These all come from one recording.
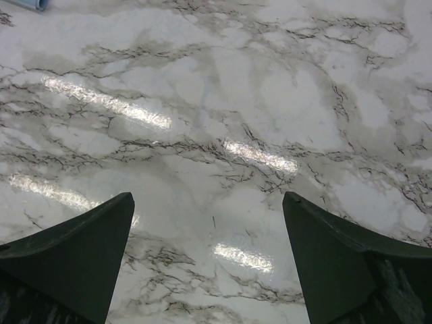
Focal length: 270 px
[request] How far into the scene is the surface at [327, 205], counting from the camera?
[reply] 0.281m from the camera.
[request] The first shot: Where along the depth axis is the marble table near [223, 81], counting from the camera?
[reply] Its depth is about 0.275m.
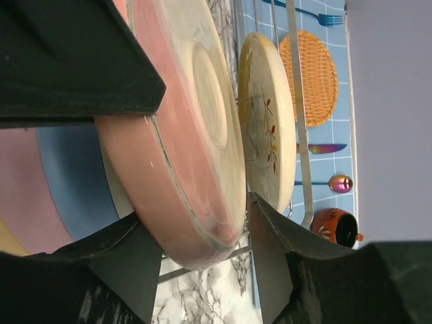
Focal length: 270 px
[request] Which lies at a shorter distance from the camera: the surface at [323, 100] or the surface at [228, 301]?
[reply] The surface at [228, 301] is the nearer one.
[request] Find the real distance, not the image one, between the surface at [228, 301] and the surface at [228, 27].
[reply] 0.436m or so.
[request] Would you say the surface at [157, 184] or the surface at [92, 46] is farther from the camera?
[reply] It's the surface at [157, 184].
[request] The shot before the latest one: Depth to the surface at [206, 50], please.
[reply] 0.273m.
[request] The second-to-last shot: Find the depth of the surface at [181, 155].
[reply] The camera is 0.276m from the surface at [181, 155].
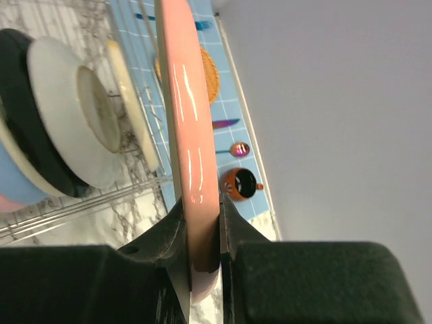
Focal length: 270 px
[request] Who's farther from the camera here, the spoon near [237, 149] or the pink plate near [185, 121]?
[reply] The spoon sits farther back.
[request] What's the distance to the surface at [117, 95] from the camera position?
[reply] Looks like 0.526m.
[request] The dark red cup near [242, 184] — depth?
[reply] About 0.645m.
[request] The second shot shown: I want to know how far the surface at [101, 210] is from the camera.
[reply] It's 0.158m away.
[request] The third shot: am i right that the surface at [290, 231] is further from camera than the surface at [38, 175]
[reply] Yes
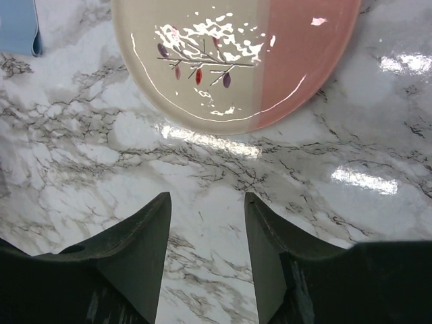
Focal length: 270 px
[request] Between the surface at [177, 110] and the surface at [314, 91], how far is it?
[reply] Just about 0.124m.
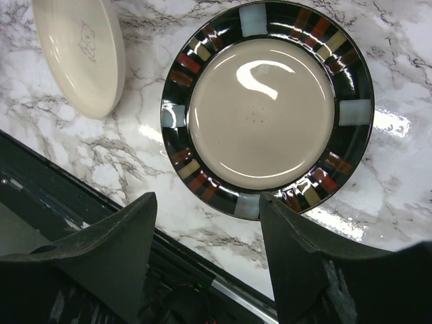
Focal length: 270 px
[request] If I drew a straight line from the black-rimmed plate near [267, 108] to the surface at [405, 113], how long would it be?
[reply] 0.136m or so.
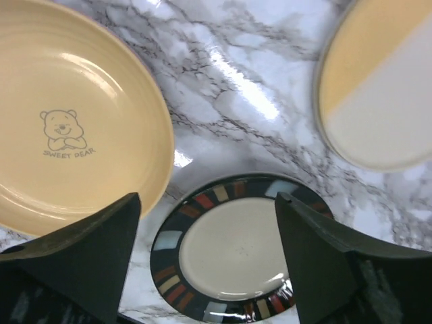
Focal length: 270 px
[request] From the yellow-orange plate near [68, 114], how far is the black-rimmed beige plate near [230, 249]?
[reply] approx 0.230m
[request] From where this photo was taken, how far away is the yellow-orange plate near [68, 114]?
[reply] Depth: 0.235m.
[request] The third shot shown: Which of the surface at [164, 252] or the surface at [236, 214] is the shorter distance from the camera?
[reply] Should be the surface at [164, 252].
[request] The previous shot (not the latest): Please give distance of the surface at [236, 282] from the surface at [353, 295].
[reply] About 0.324m.
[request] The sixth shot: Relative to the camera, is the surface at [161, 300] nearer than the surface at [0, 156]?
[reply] No
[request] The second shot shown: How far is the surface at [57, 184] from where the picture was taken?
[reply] Close to 0.138m.
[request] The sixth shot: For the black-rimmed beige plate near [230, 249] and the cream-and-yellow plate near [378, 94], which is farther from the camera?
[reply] I'd go with the black-rimmed beige plate.
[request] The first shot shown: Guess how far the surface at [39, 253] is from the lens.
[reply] The surface at [39, 253] sits about 0.073m away.
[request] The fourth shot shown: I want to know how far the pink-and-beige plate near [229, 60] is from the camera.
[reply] Roughly 0.218m from the viewpoint.
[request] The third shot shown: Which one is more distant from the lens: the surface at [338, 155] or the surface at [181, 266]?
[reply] The surface at [338, 155], it's more distant.
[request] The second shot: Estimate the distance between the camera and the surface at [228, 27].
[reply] Its depth is about 0.423m.
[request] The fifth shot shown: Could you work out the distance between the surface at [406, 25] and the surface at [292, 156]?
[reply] 0.163m
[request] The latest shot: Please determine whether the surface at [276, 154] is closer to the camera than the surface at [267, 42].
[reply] No
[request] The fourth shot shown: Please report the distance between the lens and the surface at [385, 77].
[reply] I'd estimate 0.184m.
